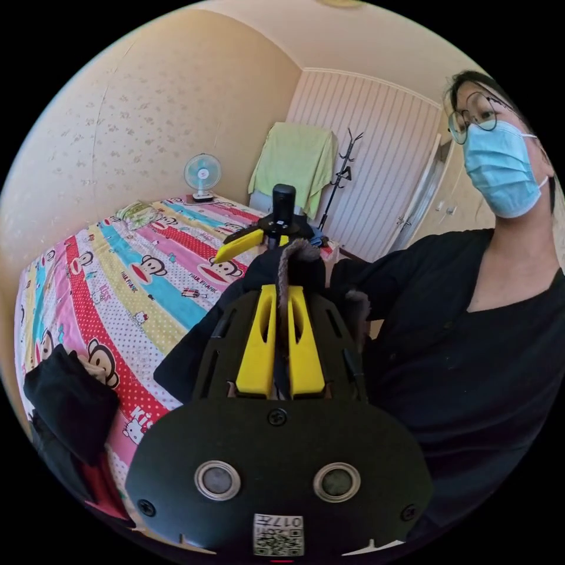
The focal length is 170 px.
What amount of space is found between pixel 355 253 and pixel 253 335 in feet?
8.21

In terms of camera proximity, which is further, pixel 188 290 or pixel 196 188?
pixel 196 188

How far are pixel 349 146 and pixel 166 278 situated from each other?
220.4cm

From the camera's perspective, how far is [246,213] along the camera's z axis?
127.7cm

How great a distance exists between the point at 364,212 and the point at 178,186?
2190 millimetres

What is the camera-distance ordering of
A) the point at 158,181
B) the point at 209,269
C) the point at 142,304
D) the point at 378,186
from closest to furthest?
1. the point at 142,304
2. the point at 209,269
3. the point at 158,181
4. the point at 378,186

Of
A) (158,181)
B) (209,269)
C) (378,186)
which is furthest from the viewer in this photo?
(378,186)

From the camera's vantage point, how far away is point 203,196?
4.318ft

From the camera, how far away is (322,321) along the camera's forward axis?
9.0 cm

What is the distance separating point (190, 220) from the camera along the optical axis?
3.321 feet

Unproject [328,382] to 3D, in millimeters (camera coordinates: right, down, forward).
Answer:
(18, 40, 63)

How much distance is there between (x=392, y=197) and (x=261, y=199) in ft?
5.62

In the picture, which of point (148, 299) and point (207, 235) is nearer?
point (148, 299)

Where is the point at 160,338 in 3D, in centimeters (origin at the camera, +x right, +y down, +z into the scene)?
(-40.7, 16.2, 43.2)

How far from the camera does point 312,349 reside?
0.07 metres

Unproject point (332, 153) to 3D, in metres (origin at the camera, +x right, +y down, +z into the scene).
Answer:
(0.547, -1.588, 1.538)

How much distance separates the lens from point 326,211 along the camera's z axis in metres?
2.08

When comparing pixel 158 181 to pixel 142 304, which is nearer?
pixel 142 304

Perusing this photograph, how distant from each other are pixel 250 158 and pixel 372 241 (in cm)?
197.4

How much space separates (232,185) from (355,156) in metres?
1.57

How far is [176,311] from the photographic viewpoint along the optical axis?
0.52 m

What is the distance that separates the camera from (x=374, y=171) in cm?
154.7

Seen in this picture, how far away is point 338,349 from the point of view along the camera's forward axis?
0.07 metres
